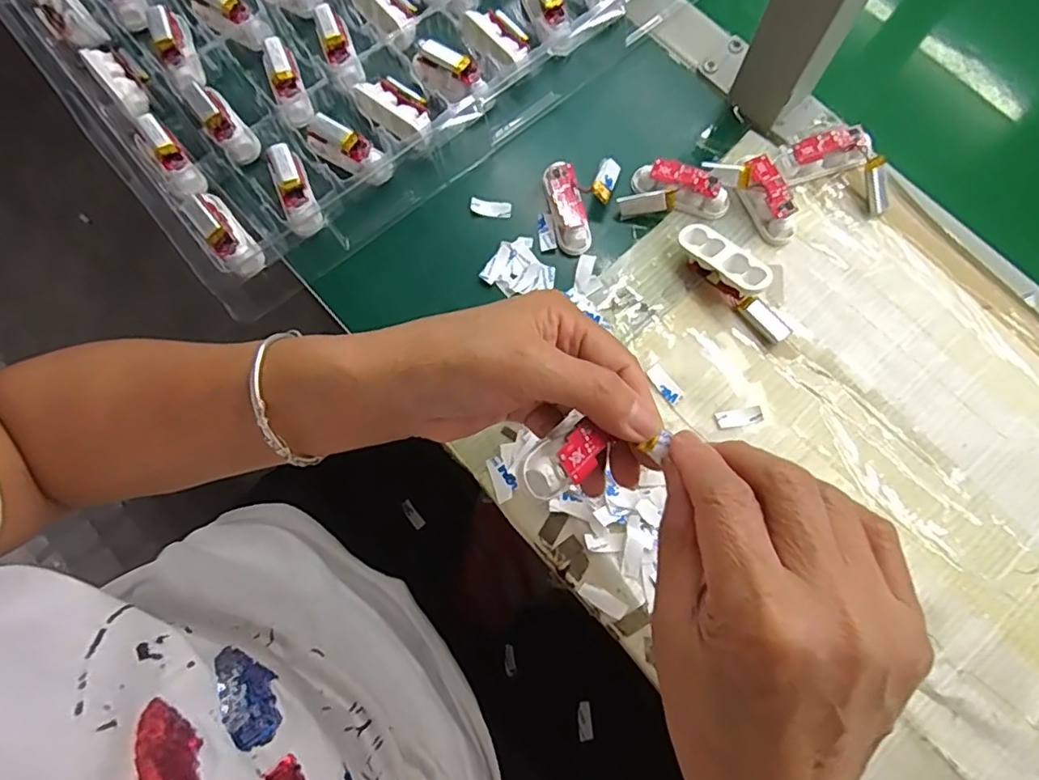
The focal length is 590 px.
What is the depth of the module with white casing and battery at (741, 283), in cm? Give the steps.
Edges: (687, 225), (791, 333)
Physical span: about 9.1 cm
Apparent span = sqrt((791 - 687)^2 + (333 - 225)^2) = 150 px
Depth = focal length * physical span / apparent span = 590 * 9.1 / 150 = 35.8 cm
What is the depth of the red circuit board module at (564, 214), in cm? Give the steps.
Edges: (555, 161), (578, 256)
Physical span: about 6.2 cm
Apparent span = sqrt((578 - 555)^2 + (256 - 161)^2) = 98 px
Depth = focal length * physical span / apparent span = 590 * 6.2 / 98 = 37.3 cm
